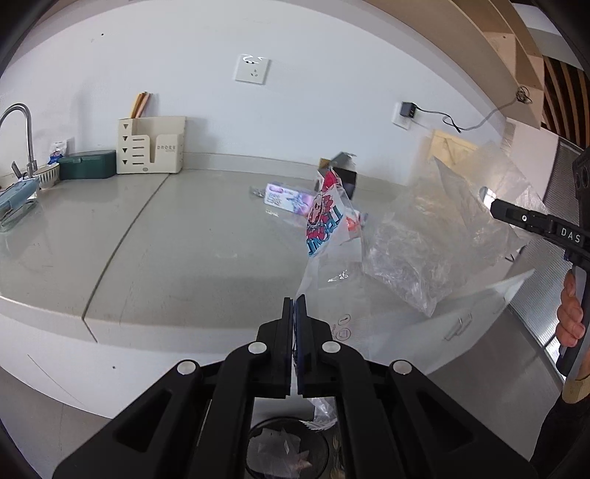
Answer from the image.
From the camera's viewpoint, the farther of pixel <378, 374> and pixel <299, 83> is pixel <299, 83>.
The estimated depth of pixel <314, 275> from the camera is 0.15 m.
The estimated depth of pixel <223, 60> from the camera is 0.48 m.
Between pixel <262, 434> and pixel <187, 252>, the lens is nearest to pixel <187, 252>.
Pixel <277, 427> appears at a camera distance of 0.56 m.
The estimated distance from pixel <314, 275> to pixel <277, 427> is 0.71 m.
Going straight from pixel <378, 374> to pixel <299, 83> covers 0.76 m.
